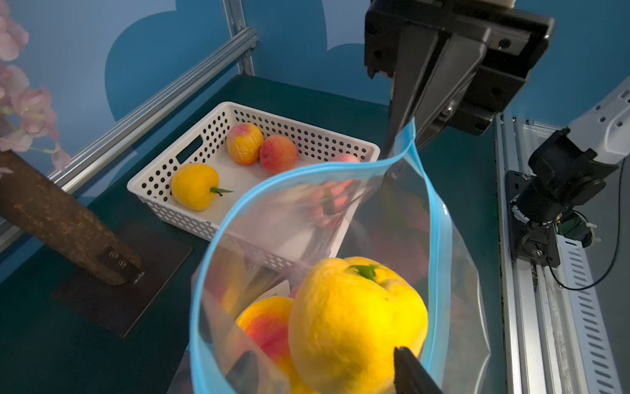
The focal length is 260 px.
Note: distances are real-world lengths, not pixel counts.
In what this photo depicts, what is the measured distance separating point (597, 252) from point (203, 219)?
617 mm

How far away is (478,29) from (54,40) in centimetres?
55.0

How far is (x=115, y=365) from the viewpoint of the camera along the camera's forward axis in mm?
323

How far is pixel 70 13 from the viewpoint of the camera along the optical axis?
407 millimetres

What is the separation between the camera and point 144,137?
0.54 m

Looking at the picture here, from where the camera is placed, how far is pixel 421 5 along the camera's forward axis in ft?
0.47

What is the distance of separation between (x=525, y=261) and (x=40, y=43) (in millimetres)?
775

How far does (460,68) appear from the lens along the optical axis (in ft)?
0.43

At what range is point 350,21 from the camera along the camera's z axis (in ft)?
1.99

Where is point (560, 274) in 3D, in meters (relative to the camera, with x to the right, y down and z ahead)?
(0.376, 0.111, 0.371)

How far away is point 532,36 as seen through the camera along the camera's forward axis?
0.13 m

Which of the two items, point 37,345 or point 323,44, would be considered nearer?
point 37,345

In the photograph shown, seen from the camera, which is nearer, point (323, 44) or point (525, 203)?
point (525, 203)

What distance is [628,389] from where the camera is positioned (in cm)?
28.6

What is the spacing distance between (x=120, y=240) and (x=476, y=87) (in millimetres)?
411

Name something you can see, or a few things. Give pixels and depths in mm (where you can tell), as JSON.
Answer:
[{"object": "white perforated basket", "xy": [162, 192]}, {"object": "yellow peach", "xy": [357, 327], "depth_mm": 102}]

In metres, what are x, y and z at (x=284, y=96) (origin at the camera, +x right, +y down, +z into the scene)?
(-0.077, -0.240, 0.677)

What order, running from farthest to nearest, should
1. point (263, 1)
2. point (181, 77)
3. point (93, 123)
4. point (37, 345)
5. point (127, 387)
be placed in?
point (263, 1), point (181, 77), point (93, 123), point (37, 345), point (127, 387)
